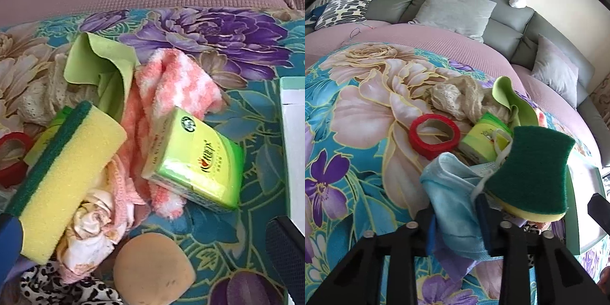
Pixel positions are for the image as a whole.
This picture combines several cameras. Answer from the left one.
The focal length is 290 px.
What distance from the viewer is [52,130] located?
23.8 cm

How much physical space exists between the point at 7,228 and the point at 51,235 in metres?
0.04

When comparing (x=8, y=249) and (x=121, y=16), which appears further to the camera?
(x=121, y=16)

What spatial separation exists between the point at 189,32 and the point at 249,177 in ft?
0.67

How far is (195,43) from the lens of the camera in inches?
12.32

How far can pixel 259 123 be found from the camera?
232mm

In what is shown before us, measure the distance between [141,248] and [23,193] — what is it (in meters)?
0.08

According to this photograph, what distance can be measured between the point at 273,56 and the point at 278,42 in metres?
0.03

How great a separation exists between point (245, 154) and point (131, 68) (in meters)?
0.11

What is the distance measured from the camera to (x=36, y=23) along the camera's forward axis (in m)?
0.45

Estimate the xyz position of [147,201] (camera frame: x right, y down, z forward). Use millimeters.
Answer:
(-3, 33, 191)

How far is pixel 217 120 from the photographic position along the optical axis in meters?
0.24

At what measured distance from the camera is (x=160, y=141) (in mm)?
176

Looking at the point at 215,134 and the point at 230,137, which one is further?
the point at 230,137

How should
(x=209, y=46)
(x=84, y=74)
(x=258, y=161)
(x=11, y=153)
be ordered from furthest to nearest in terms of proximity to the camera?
(x=209, y=46) > (x=11, y=153) > (x=84, y=74) > (x=258, y=161)

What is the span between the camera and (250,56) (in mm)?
281

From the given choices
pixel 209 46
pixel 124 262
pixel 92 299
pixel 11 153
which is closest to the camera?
pixel 92 299

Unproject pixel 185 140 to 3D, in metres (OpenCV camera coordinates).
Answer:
(0.020, -0.007, 0.174)

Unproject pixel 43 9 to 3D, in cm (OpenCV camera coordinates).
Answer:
(-21.5, -28.1, 49.8)

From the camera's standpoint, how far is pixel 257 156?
0.21 m

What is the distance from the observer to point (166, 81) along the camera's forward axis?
209mm

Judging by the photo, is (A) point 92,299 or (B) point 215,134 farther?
(B) point 215,134

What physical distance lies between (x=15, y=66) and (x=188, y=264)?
0.34 m
